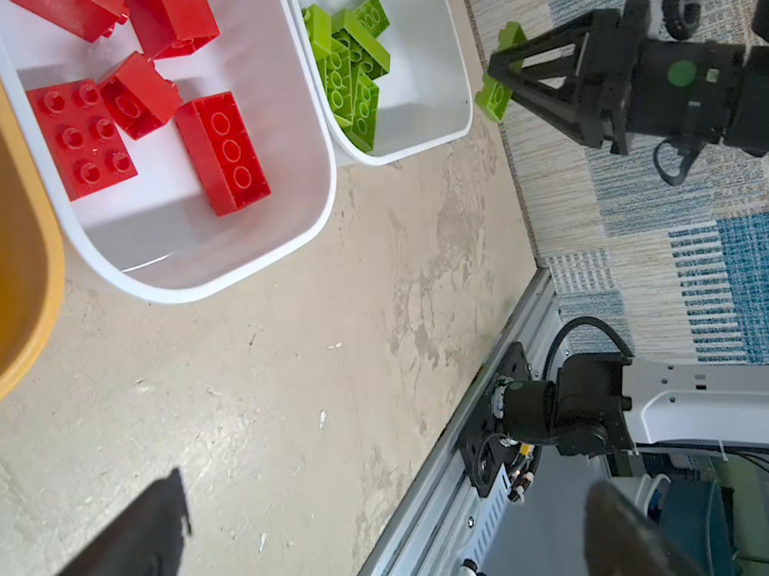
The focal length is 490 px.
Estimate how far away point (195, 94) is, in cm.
30.7
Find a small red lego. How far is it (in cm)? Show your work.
Position in the image: (206, 118)
Endpoints: (193, 164), (250, 141)
Size in pixels = √((250 − 193)² + (164 − 141)²) = 61 px
Actual size ≈ 3.7 cm
Depth = focal length × actual size / size in pixels = 490 × 3.7 / 61 = 29.7 cm
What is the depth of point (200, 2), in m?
0.283
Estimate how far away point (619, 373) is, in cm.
47.4
